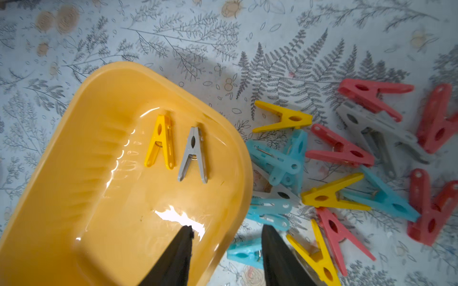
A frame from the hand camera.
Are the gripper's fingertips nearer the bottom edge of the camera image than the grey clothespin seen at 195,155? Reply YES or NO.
YES.
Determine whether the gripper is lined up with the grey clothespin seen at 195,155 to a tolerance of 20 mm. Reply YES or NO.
NO
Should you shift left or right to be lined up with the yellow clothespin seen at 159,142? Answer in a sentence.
Pretty sure it's left.
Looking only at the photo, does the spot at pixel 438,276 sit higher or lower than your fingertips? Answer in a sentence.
The spot at pixel 438,276 is lower in the photo.
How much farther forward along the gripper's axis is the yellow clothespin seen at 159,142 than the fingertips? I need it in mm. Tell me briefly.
Around 96 mm to go.
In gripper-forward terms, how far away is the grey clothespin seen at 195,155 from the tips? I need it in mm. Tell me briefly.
84 mm ahead.
